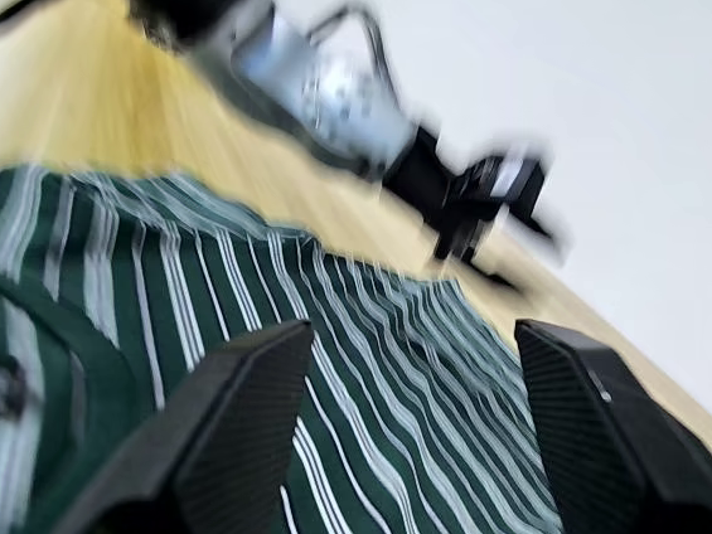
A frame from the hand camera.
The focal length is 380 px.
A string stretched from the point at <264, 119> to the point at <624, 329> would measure sixty-one centimetres.
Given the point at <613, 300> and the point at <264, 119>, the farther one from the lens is the point at <613, 300>.
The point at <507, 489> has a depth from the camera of twenty-seven centimetres.
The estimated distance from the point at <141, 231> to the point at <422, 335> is twenty-five centimetres.
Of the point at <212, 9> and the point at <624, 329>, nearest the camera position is the point at <212, 9>.
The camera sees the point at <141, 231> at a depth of twenty-eight centimetres.
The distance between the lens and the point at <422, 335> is thirty-eight centimetres.
